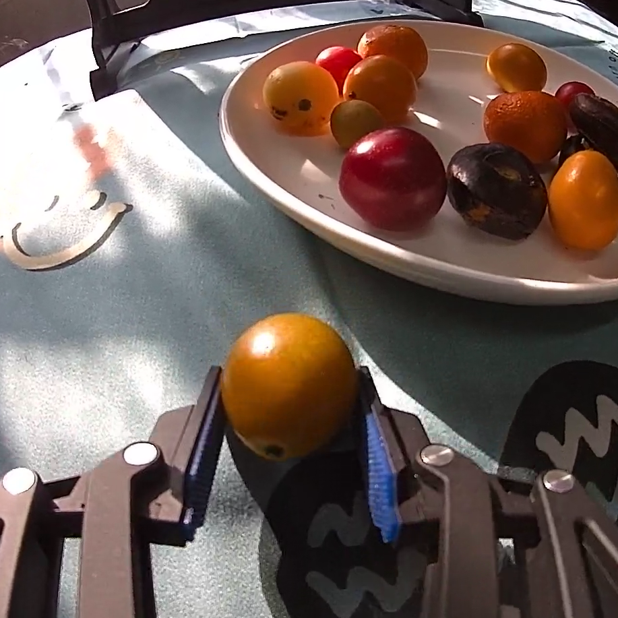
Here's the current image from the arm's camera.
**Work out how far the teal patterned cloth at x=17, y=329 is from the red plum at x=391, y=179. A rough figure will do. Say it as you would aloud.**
One hundred sixty-five millimetres.

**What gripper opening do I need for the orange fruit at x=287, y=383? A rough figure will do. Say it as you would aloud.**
Thirty-six millimetres.

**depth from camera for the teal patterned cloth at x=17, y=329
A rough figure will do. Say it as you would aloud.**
One hundred fifty-three millimetres.

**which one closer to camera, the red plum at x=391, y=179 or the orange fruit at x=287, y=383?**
The orange fruit.

